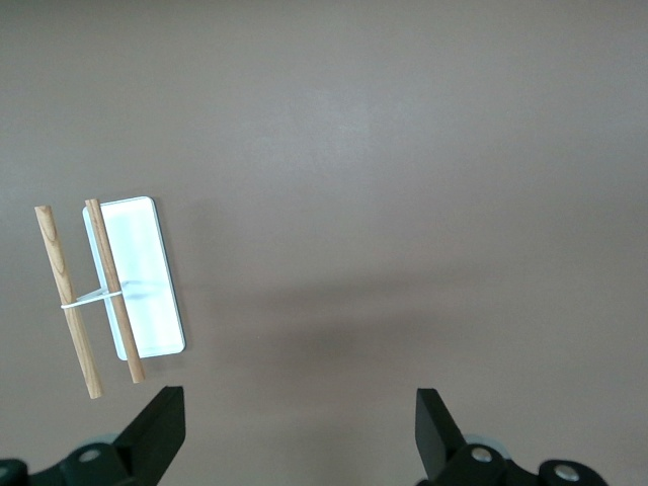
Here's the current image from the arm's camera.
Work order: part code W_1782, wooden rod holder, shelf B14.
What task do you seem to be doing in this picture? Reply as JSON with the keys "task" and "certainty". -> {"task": "possibly reaching for the object with two wooden rods and a white plate", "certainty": "low"}
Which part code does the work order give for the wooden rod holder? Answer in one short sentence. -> The part code is W_1782.
which one closer to camera, the rack at <110, 265> or the spot at <409, 406>? -> The rack at <110, 265>
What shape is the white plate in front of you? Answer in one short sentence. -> It is a flat rectangle with rounded corners.
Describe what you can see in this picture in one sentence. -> Two black gripper fingers are at the bottom edge, and an object with two wooden rods and a white plate is on the left against a plain greyish-brown surface.
